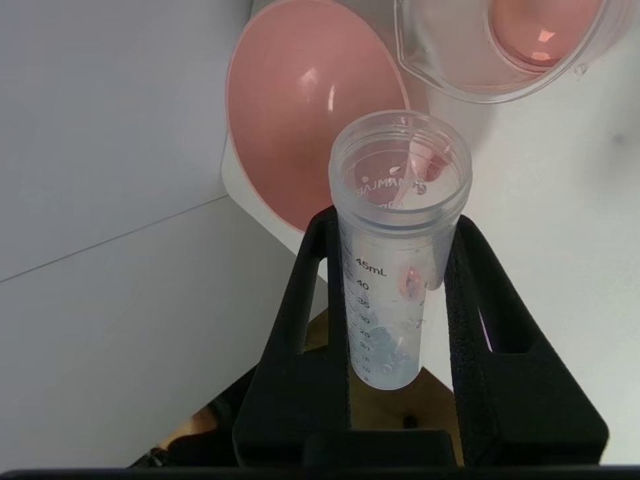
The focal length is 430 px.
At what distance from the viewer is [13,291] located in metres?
0.349

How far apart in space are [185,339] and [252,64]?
1.345ft

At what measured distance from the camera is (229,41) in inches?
14.27

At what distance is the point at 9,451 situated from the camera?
1.415ft

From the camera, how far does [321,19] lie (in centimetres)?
25.9

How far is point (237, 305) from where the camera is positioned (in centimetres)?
65.4

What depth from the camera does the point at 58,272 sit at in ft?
1.222

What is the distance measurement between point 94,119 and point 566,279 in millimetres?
346

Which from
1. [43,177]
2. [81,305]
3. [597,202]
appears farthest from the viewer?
[81,305]

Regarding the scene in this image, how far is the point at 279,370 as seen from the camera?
77 mm

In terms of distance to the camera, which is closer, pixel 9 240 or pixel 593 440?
pixel 593 440

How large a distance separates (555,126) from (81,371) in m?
0.479

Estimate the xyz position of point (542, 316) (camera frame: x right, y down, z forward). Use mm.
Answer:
(161, 55, 298)

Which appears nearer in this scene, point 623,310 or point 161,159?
point 623,310

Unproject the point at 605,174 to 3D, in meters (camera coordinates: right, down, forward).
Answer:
(0.168, -0.039, 0.238)

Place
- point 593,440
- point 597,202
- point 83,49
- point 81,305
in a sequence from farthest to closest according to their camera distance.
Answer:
1. point 81,305
2. point 83,49
3. point 597,202
4. point 593,440

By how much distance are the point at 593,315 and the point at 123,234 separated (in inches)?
15.29

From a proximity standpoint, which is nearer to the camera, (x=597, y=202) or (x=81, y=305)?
(x=597, y=202)

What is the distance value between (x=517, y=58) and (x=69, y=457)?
609 mm

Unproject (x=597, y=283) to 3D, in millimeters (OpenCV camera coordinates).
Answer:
(180, 29, 264)

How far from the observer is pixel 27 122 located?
286 mm

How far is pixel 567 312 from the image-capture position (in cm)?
28.5

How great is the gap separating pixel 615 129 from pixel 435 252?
19.1cm
